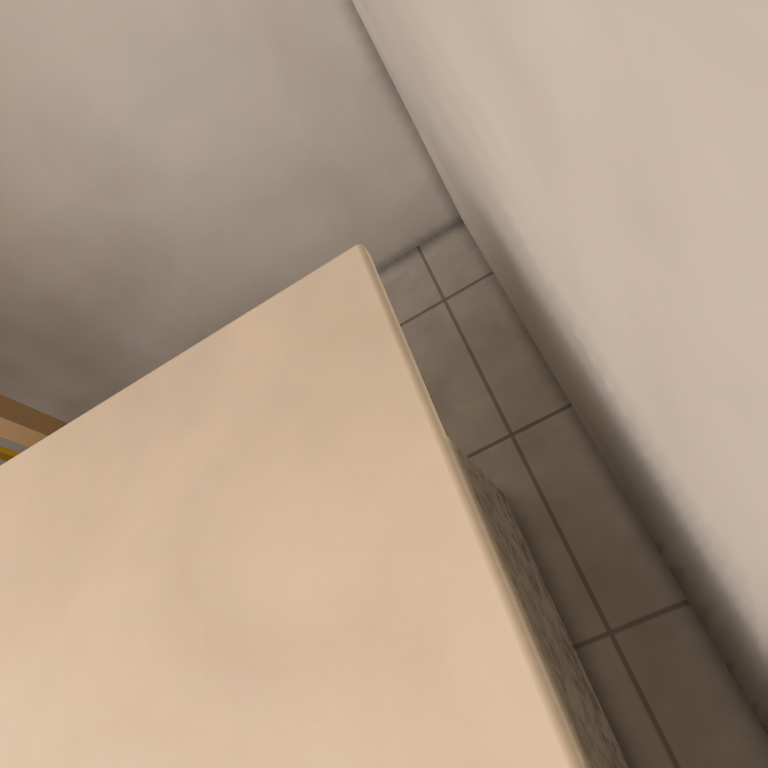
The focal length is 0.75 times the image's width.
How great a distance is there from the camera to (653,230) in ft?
0.629

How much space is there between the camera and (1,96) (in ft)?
3.658

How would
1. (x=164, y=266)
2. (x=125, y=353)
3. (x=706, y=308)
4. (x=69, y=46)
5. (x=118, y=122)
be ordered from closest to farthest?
(x=706, y=308) < (x=69, y=46) < (x=118, y=122) < (x=164, y=266) < (x=125, y=353)

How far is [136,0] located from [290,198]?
1.707 ft

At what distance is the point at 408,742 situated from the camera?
43.6cm

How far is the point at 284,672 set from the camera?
0.503m

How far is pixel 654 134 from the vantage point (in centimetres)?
15.2

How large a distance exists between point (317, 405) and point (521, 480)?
0.795 meters

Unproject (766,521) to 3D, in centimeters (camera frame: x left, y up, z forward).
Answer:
(-16.3, -5.9, 24.9)

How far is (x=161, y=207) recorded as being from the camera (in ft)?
4.567

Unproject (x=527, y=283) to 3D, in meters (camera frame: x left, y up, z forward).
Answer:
(-0.185, 0.129, 0.750)

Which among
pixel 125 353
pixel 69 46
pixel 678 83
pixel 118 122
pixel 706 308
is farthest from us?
pixel 125 353

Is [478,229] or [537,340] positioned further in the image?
[537,340]

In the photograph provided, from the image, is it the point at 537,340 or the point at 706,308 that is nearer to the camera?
the point at 706,308

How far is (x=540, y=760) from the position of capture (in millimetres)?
395

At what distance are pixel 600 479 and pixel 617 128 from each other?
45.00 inches

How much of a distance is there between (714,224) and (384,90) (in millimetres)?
1338

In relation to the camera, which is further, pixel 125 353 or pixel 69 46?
pixel 125 353

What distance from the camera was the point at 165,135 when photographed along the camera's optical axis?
1.262 metres

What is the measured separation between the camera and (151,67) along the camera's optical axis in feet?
3.775

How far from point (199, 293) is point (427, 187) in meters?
0.694

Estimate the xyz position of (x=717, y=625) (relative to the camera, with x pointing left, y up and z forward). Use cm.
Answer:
(-42.2, -30.6, 73.8)

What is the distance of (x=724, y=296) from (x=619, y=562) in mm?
1100
